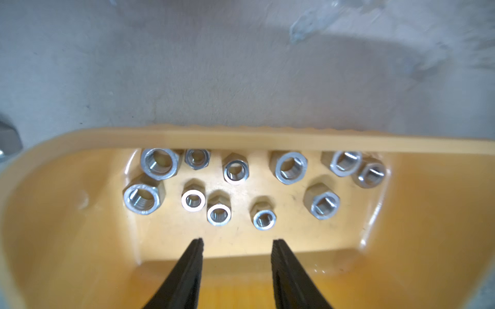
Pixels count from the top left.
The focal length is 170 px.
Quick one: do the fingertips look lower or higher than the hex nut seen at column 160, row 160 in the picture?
Lower
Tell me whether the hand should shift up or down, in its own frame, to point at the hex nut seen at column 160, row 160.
Up
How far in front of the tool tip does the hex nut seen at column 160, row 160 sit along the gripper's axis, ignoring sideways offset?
41 millimeters
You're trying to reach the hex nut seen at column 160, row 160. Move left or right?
Left
